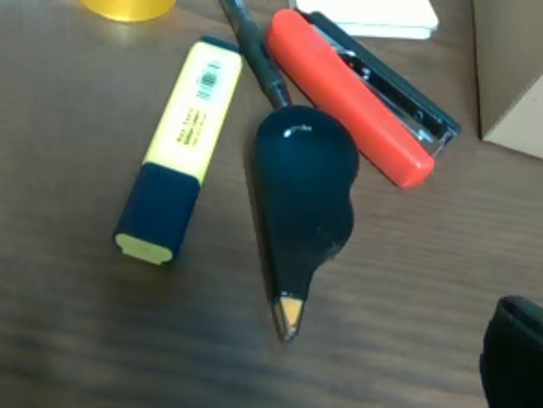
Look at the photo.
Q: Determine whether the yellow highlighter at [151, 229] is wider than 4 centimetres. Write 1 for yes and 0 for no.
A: 0
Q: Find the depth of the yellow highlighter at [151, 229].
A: 22 centimetres
